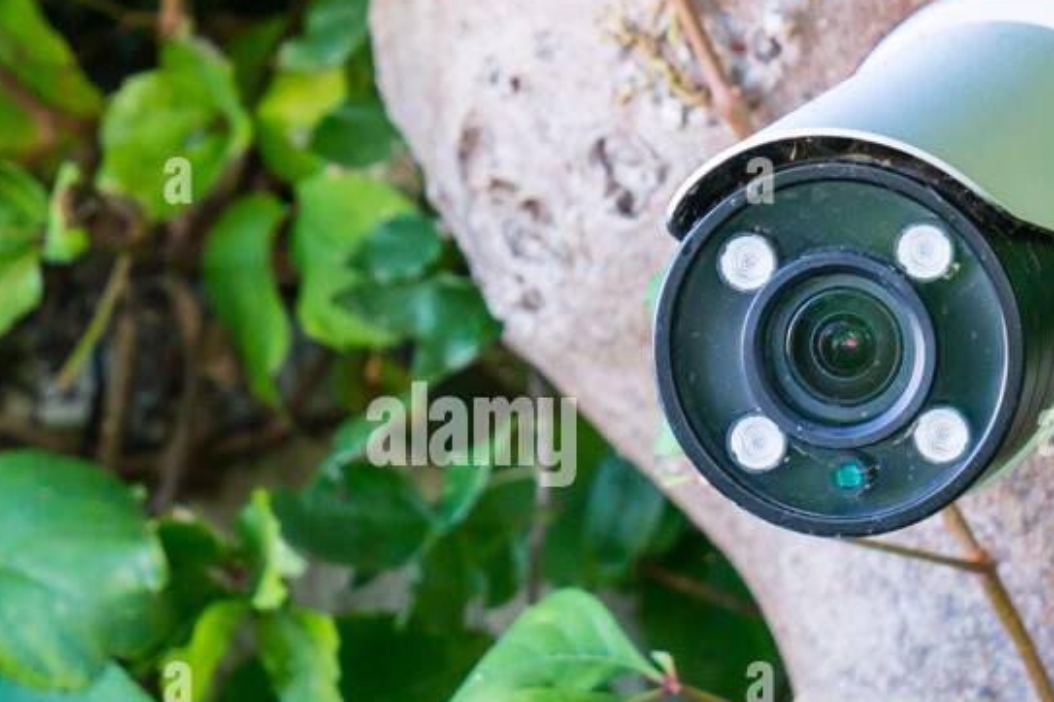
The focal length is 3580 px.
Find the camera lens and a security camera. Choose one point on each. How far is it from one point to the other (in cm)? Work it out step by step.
Camera lens: at (841, 348), depth ≈ 57.9 cm
Security camera: at (944, 258), depth ≈ 56.7 cm
Difference in the image plane ≈ 2.0 cm
Depth difference = 57.9 - 56.7 = 1.2 cm
Total distance = √(difference in the image plane² + depth difference²) = √(2.0² + 1.2²) = 2.3 cm
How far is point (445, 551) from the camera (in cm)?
84.5
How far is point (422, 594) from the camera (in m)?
0.843
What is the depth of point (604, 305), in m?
0.703
